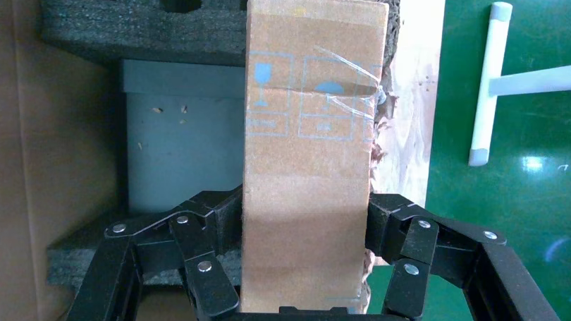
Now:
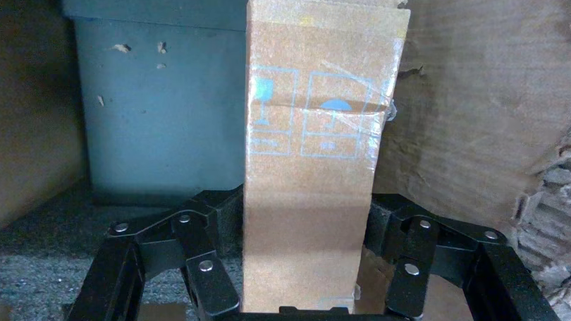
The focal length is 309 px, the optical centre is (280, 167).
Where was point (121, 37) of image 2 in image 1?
[157, 103]
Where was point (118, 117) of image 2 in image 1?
[151, 157]
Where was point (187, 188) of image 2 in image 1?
hidden
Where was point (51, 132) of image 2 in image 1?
[104, 168]
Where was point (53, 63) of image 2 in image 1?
[109, 122]
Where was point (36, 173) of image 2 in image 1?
[93, 197]
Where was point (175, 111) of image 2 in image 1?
[191, 152]
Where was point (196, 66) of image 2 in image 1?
[207, 122]
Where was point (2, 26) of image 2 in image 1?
[85, 100]
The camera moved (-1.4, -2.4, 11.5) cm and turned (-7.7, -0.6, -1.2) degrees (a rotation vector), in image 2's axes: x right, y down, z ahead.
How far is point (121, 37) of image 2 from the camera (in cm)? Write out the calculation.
Match in image 1: (157, 103)
Lens distortion: small
Corrected for the turn = (157, 103) rotated by (7.7, 0.6, 1.2) degrees = (158, 56)
Shift in x = 158 - 121 = 37 px
Pixels from centre = 158 - 280 = -122 px
Depth = (focal length · move right - pixels from centre · move ahead) / shift = (309 · (-1.4) - (-122) · 11.5) / 37 = (-432.6 - (-1403)) / 37 = 970.4 / 37 = 26.2 cm
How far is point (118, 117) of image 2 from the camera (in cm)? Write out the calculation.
Match in image 1: (151, 157)
Lens distortion: small
Corrected for the turn = (151, 157) rotated by (7.7, 0.6, 1.2) degrees = (154, 112)
Shift in x = 154 - 118 = 36 px
Pixels from centre = 154 - 280 = -126 px
Depth = (focal length · move right - pixels from centre · move ahead) / shift = (309 · (-1.4) - (-126) · 11.5) / 36 = (-432.6 - (-1449)) / 36 = 1016.4 / 36 = 28.2 cm
